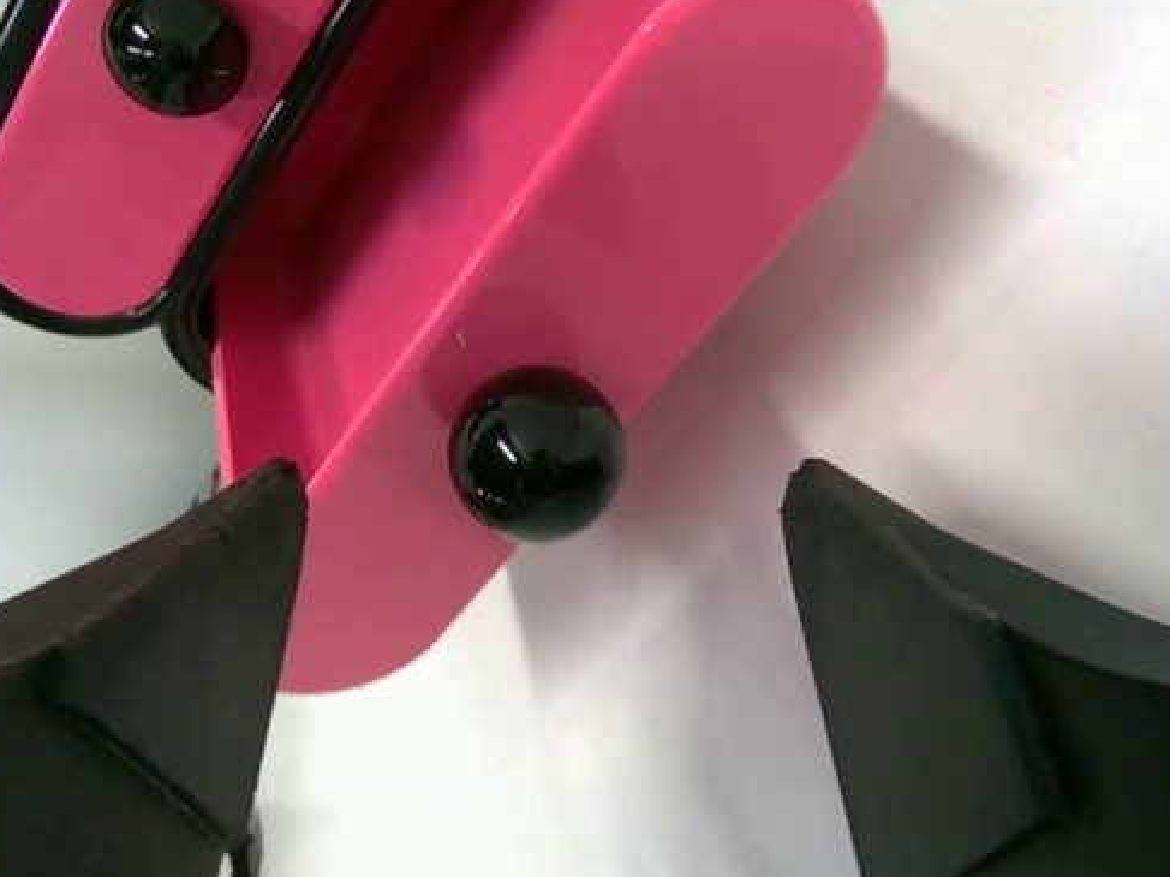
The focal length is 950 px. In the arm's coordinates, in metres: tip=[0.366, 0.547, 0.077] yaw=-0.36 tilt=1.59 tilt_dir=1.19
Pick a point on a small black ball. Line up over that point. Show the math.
Small black ball: pixel (536, 448)
Where the gripper would land: (548, 484)
Gap right in the picture ≈ 0.000 m
Gap up in the picture ≈ 0.005 m
Picture right, in the arm's axes = (cos(yaw), sin(yaw)) = (cos(-0.36), sin(-0.36)) = (0.936, -0.352)
Picture up, in the arm's axes = (-sin(yaw), cos(yaw)) = (0.352, 0.936)
Move = gap right · picture right + gap up · picture up = 0.000 · (0.936, -0.352) + 0.005 · (0.352, 0.936) = (0.002, 0.005) m
Goal = tip + move = (0.366, 0.547) + (0.002, 0.005) = (0.368, 0.552) m
Length of the move = √(0.002² + 0.005²) = 0.005 m
Lined up already (within 0.02 m)? 0.005 < 0.02, so yes
